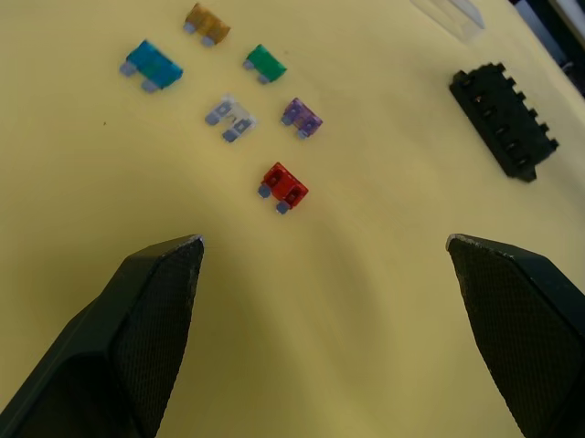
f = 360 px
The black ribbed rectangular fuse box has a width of 0.040 metres.
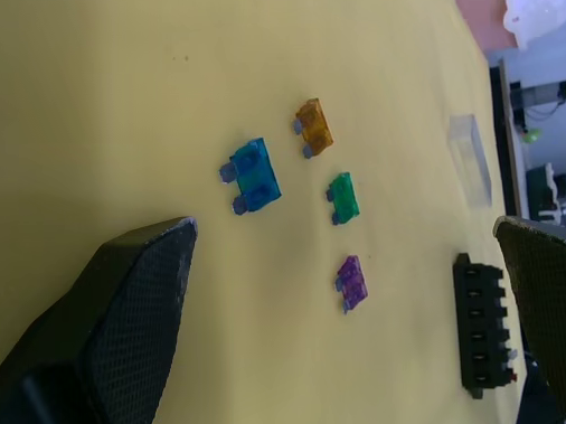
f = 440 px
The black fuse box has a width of 0.033 metres.
